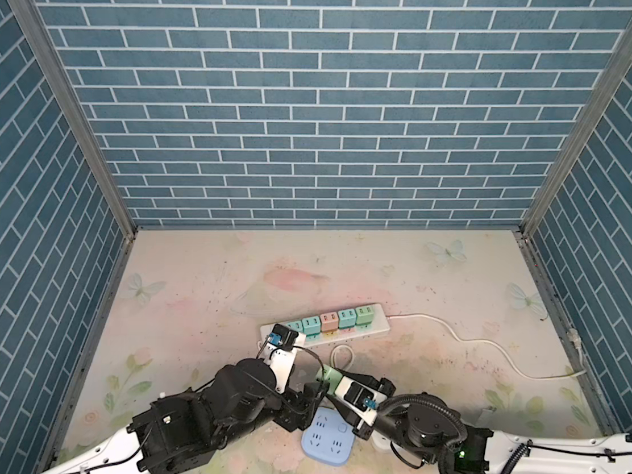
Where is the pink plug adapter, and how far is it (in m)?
(329, 321), 0.950 m
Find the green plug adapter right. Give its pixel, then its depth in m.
(364, 315), 0.966 m
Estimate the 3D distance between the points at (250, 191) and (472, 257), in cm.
65.3
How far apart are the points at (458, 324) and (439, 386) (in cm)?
18.2
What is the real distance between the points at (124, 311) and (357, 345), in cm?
59.2
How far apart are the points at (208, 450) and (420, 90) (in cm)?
85.0
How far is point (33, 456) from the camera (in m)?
0.84
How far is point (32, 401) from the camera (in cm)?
84.3
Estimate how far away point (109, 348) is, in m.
0.99
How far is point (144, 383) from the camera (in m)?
0.94
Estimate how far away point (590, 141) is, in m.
1.01
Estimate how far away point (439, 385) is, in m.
0.93
